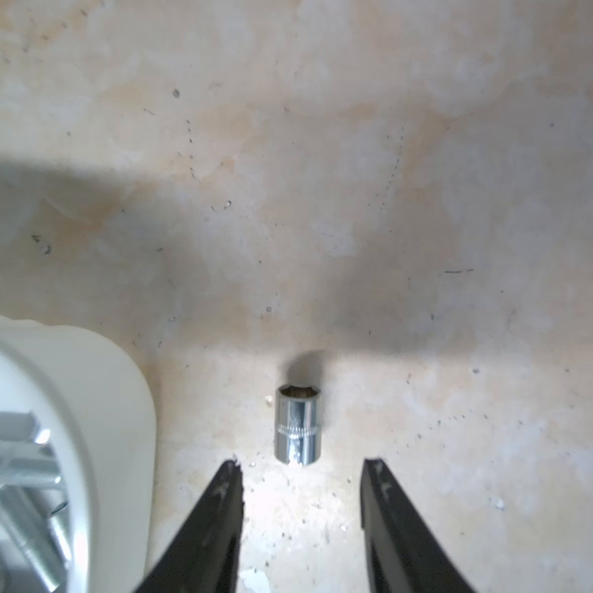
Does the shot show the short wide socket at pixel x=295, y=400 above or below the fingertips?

above

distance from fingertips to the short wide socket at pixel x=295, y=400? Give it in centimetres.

3.7

